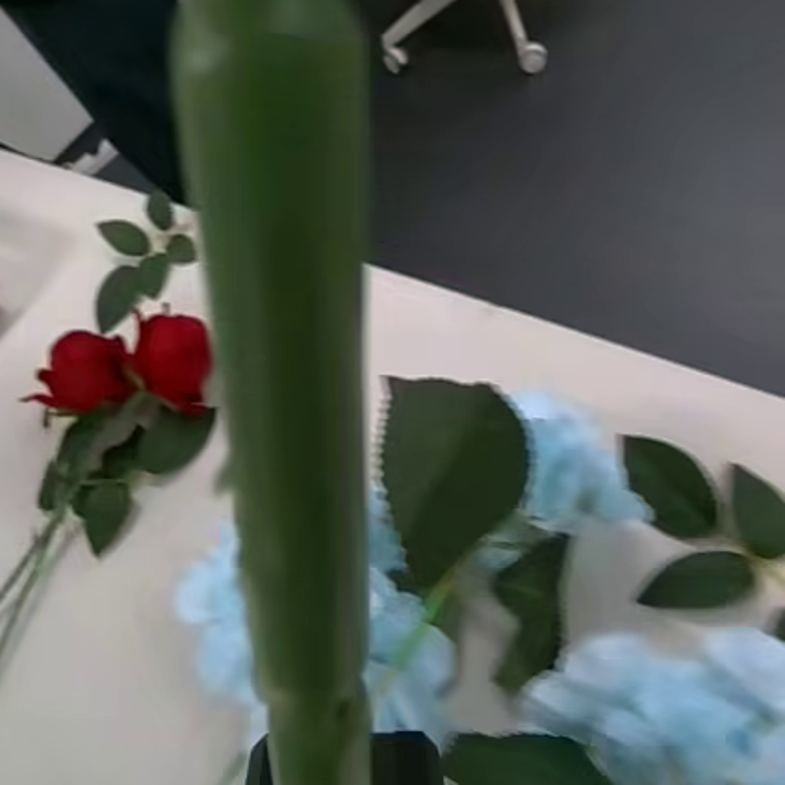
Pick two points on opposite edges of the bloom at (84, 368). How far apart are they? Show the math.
Real size ≈ 6.2 cm
Endpoints: (74, 413), (92, 333)
Size in the image = √((92 - 74)² + (413 - 333)²) = 82 px
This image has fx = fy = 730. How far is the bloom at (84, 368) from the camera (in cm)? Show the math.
Depth = focal length × real size / size in the image = 730 × 6.2 / 82 = 55.2 cm
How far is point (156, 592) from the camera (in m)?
0.50
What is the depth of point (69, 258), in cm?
78.0
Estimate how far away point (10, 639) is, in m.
0.53
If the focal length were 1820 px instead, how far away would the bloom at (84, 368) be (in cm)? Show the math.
Depth = focal length × real size / size in the image = 1820 × 6.2 / 82 = 137.6 cm
